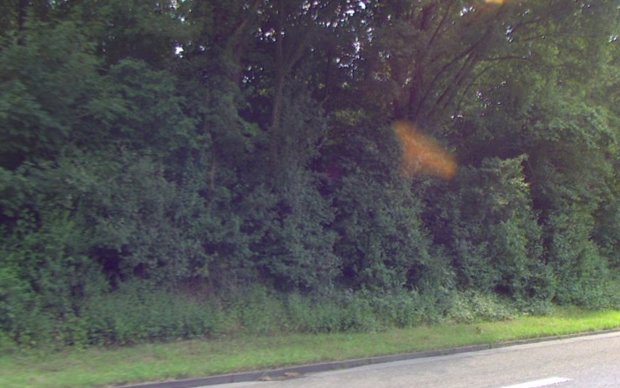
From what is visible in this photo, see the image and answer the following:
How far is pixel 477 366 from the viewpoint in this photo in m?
10.9

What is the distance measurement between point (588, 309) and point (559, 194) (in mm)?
4382

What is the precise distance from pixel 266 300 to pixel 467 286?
28.0ft

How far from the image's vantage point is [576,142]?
89.8 ft

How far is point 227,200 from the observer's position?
15.0m

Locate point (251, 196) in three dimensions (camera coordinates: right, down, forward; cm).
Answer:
(-143, 6, 1653)

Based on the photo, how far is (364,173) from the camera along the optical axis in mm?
17999

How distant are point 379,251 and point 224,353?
8.06 metres

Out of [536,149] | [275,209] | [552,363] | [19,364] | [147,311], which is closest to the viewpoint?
[19,364]

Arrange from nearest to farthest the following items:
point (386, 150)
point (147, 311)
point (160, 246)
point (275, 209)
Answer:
point (147, 311)
point (160, 246)
point (275, 209)
point (386, 150)

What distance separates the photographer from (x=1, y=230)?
11269 mm

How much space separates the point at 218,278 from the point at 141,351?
4.30m

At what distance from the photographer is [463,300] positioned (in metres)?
19.8

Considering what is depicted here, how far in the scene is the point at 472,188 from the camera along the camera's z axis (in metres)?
21.8

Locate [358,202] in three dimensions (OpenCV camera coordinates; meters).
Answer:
(1.30, 0.24, 18.74)

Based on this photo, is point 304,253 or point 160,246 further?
point 304,253

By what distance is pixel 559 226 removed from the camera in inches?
977

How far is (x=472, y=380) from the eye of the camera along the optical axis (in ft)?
31.1

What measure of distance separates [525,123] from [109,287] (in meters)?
19.8

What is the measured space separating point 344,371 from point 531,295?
1449 centimetres

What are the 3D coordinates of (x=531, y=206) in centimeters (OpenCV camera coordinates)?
(779, 46, 2483)

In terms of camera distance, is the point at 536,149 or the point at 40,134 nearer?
the point at 40,134

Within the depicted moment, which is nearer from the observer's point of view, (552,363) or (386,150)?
(552,363)
